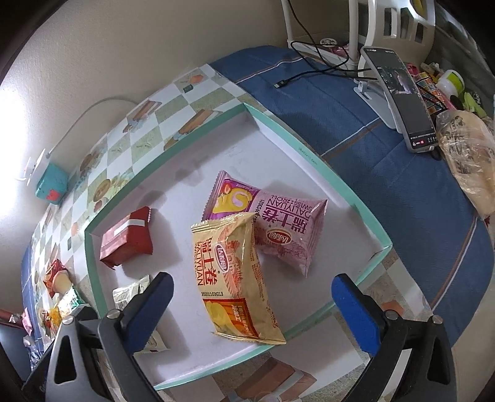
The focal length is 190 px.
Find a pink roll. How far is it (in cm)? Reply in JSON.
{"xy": [278, 223], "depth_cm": 13.9}
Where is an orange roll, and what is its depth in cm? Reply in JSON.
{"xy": [234, 278], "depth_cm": 11.5}
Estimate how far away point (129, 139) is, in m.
0.29
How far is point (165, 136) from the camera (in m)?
0.26
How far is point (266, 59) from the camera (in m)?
0.31
